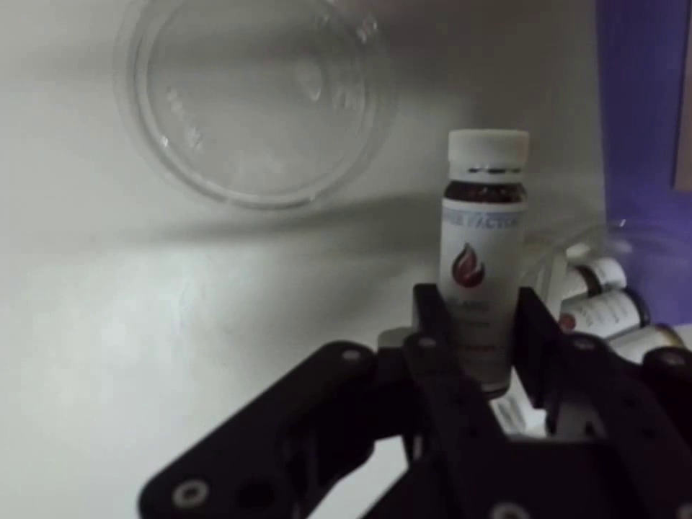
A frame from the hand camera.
1. Find the distance between the spot at [262, 143] and the camera. [centimetres]
25.3
2. Tell me if the spot at [26, 178] is nearer to the camera than 20 centimetres.
no
3. Need depth of the spot at [603, 71] from the camera. [centimetres]
27.0
4. How much more distant than the spot at [242, 414] is the spot at [256, 223]? [centimetres]
15.6
5. Say the depth of the spot at [32, 47]. [centimetres]
23.8
